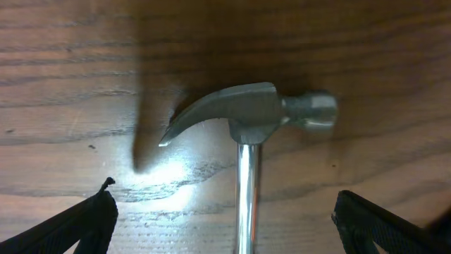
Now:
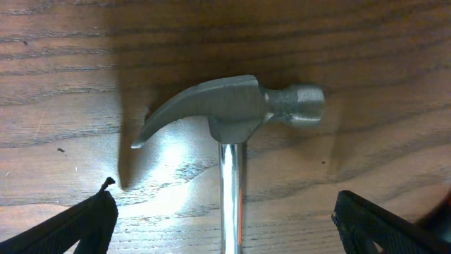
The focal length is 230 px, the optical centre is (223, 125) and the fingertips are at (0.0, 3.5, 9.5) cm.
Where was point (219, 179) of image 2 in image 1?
[235, 178]
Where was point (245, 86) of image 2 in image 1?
[264, 92]
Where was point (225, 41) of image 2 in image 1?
[245, 52]
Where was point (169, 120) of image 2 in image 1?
[194, 121]
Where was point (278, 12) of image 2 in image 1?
[295, 27]
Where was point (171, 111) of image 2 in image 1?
[196, 114]
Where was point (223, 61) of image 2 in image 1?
[242, 69]
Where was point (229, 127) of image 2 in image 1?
[248, 129]
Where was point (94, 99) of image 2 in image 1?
[124, 101]
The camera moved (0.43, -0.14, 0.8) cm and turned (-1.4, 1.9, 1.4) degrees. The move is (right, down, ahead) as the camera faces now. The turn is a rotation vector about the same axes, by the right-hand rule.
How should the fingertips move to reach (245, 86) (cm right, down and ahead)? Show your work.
Same point in image 1: (264, 92)
Lens distortion: small
Without the rotation = (264, 92) rotated by (1.4, -1.9, -1.4) degrees = (255, 86)
Parallax in x = 255 − 245 = 10 px
Pixels from centre = 255 − 223 = 32 px
Depth = (focal length × move right − pixels from centre × move ahead) / parallax = (230 × 0.43 − 32 × 0.8) / 10 = (98.9 − 25.6) / 10 = 73.3 / 10 = 7.3 cm
Right of the camera = (x − centre x) × depth / focal length = (245 − 223) × 7.3 / 230 = 0.7 cm
Down from the camera = (y − centre y) × depth / focal length = (86 − 125) × 7.3 / 230 = -1.2 cm
From the fingertips = (right, down, depth) − fingertips = (0.7, -1.2, 7.3) − (0.0, 3.5, 9.5) = (0.7, -4.7, -2.2) cm
If I closed now, would that point be between the fingertips? no
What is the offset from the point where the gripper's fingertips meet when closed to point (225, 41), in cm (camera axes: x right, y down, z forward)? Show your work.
Same point in image 1: (245, 52)
Lens distortion: small
Without the rotation = (245, 52) rotated by (1.4, -1.9, -1.4) degrees = (236, 46)
Parallax in x = 236 − 225 = 11 px
Pixels from centre = 236 − 223 = 13 px
Depth = (focal length × move right − pixels from centre × move ahead) / parallax = (230 × 0.43 − 13 × 0.8) / 11 = (98.9 − 10.4) / 11 = 88.5 / 11 = 8.0 cm
Right of the camera = (x − centre x) × depth / focal length = (225 − 223) × 8.0 / 230 = 0.1 cm
Down from the camera = (y − centre y) × depth / focal length = (41 − 125) × 8.0 / 230 = -2.9 cm
From the fingertips = (right, down, depth) − fingertips = (0.1, -2.9, 8.0) − (0.0, 3.5, 9.5) = (0.1, -6.4, -1.5) cm
If I closed now, would that point be between the fingertips? no
